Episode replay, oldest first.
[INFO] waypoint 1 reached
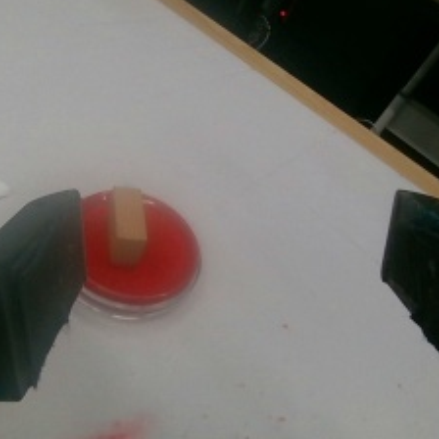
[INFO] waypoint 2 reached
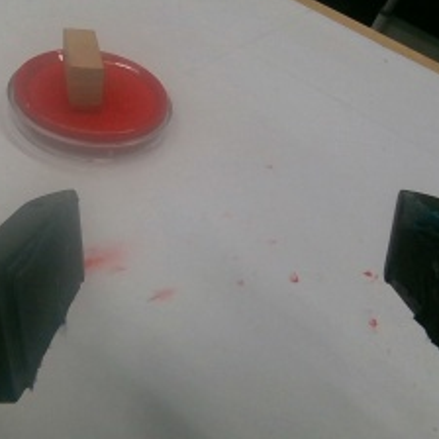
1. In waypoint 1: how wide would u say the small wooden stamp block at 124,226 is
1.7 cm.
